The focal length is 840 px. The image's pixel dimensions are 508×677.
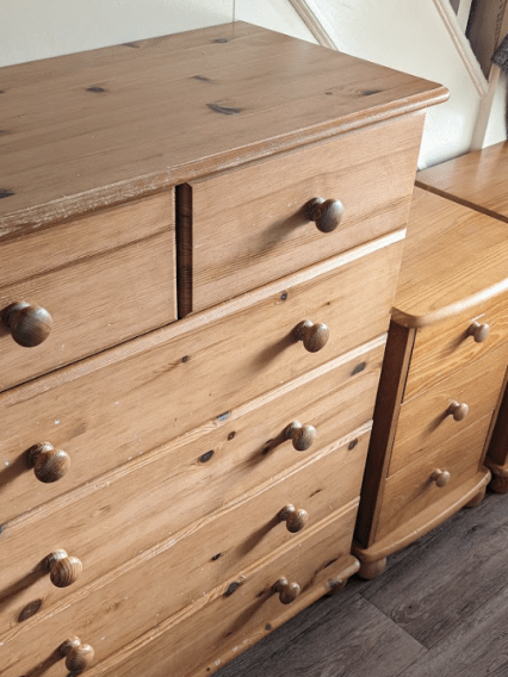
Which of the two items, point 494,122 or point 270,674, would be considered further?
point 494,122

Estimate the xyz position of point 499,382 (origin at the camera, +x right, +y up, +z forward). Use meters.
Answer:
(0.52, -0.10, 1.82)

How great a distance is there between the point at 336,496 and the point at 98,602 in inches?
21.2

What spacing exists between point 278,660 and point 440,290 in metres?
0.77

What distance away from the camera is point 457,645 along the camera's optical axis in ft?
5.44

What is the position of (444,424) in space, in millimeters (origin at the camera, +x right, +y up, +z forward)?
(386, -178, 1721)

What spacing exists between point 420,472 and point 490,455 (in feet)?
1.16

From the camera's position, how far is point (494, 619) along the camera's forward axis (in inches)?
67.5

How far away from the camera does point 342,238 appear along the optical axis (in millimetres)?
1220

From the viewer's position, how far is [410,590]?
1773mm

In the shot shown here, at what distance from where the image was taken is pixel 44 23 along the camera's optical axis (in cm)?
126

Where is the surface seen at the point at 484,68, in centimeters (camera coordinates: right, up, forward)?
(54, 63, 208)

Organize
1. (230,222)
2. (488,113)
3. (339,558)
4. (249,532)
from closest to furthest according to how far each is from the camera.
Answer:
(230,222), (249,532), (339,558), (488,113)

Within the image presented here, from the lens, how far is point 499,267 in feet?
5.42

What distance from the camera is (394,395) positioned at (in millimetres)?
1551

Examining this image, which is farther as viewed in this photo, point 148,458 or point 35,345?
point 148,458

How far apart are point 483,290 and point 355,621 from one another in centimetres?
71

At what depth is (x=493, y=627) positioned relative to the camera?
5.57 ft

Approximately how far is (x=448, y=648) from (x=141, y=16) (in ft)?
4.24

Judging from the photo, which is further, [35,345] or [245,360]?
[245,360]

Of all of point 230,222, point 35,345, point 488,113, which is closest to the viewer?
point 35,345

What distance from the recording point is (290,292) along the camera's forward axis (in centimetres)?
119

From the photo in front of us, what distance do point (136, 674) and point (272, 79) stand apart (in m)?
0.94
